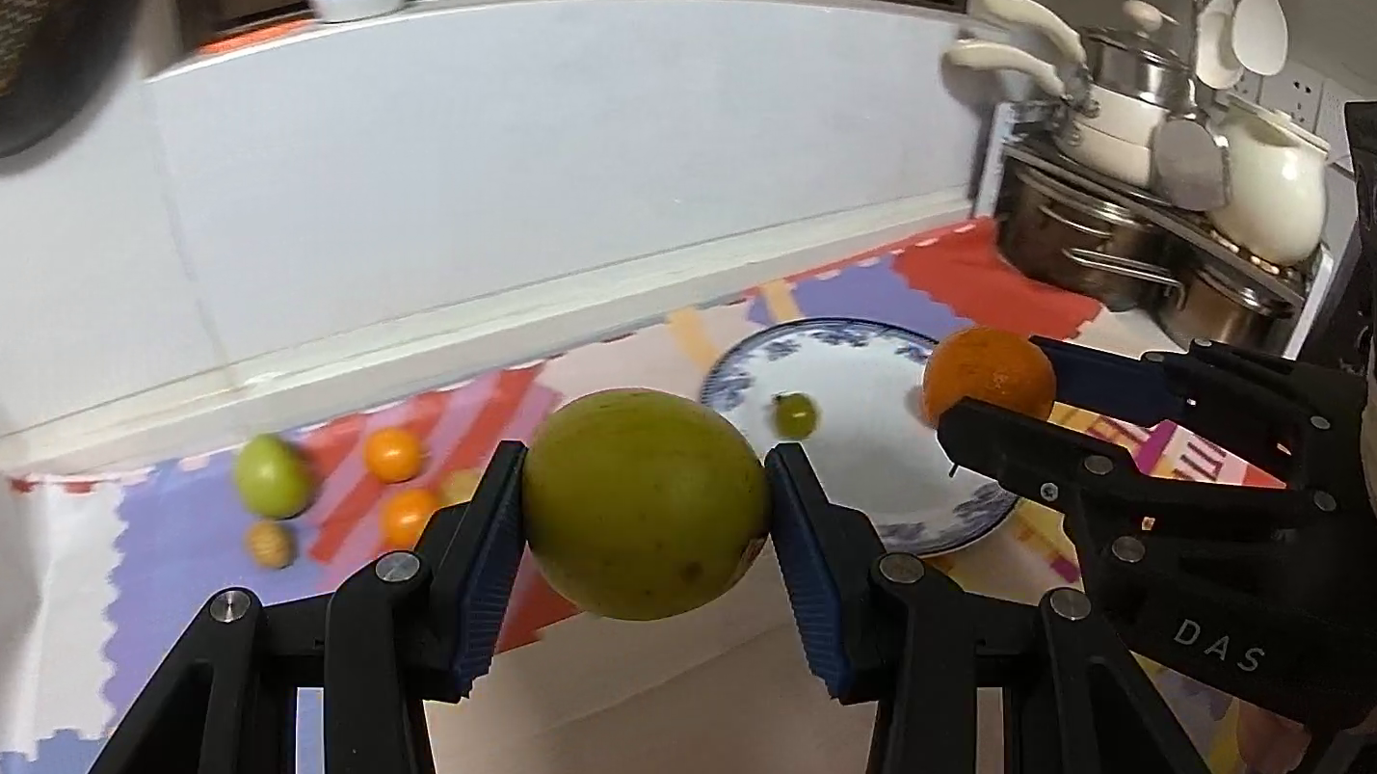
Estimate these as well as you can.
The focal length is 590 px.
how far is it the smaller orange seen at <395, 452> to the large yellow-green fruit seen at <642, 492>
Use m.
around 0.258m
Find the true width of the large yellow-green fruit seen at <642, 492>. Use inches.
around 1.7in
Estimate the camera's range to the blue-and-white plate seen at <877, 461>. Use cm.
around 32.5cm
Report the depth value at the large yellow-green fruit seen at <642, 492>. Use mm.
around 92mm
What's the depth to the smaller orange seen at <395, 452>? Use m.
around 0.302m
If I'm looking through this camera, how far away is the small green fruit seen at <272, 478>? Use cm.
around 26.2cm
